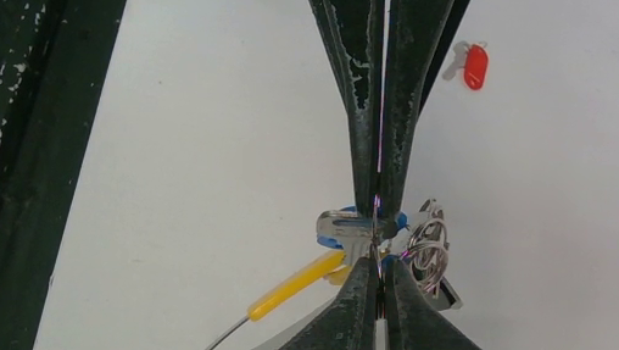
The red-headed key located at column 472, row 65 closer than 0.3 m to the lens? No.
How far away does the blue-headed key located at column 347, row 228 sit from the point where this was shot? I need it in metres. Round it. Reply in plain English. In camera coordinates, the blue-headed key located at column 347, row 228 has a depth of 0.15 m.
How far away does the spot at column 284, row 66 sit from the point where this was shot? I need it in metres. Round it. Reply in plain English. The distance between the camera and the spot at column 284, row 66 comes out to 0.40 m.
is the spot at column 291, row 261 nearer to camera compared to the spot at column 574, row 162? Yes.
